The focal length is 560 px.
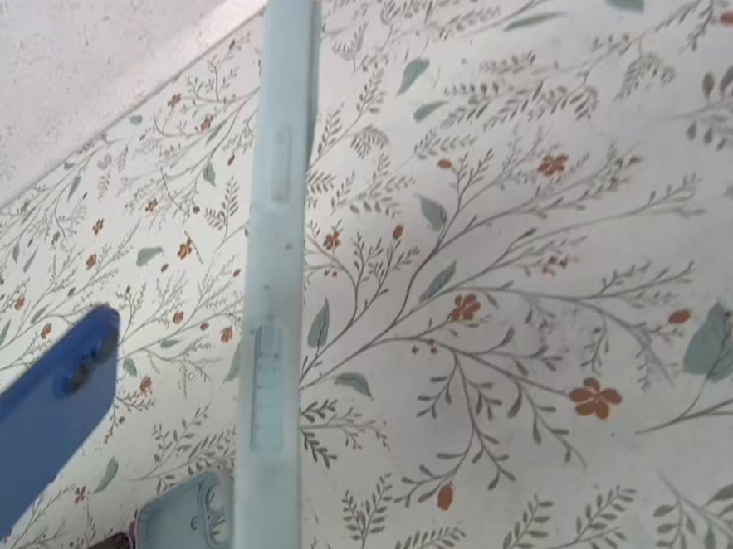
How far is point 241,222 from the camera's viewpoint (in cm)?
43.0

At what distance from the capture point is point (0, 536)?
18.9 centimetres

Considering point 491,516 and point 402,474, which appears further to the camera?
point 402,474

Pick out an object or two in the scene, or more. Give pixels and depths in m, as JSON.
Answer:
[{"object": "pale blue phone case", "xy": [277, 219], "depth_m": 0.098}]

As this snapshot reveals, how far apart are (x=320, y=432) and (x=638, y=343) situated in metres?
0.164

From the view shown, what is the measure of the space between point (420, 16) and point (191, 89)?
247 millimetres

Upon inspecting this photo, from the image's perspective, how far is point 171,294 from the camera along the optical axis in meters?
0.429

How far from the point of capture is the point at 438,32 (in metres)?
0.427

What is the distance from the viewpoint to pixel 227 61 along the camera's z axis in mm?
544

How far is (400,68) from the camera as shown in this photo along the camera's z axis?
42.8 centimetres

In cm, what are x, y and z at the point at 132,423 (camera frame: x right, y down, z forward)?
(-17.4, 10.3, 38.6)

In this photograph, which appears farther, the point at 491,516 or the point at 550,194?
the point at 550,194

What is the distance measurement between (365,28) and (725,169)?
28.1 centimetres

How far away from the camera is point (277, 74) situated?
11.9 cm

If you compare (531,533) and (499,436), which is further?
(499,436)

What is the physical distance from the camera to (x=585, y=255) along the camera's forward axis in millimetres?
305

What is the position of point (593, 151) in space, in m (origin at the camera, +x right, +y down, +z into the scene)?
(0.119, -0.062, 0.330)

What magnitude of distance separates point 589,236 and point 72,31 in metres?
0.553
